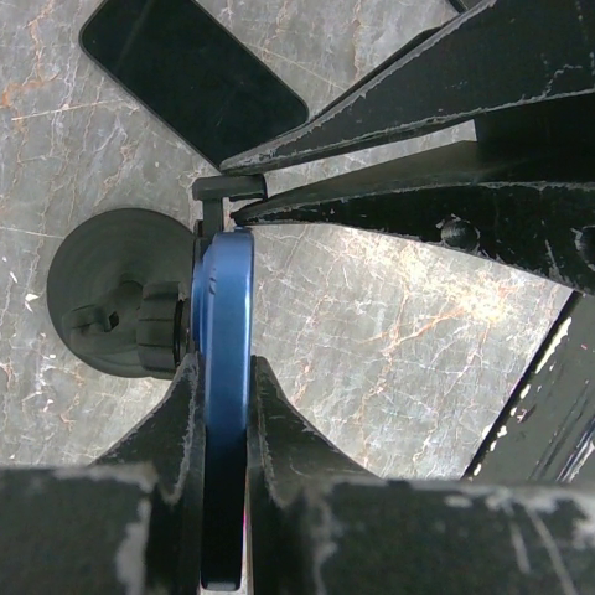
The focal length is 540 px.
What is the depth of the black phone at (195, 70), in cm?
34.9
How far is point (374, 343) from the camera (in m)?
0.377
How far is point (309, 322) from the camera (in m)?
0.372
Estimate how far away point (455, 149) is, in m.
0.155
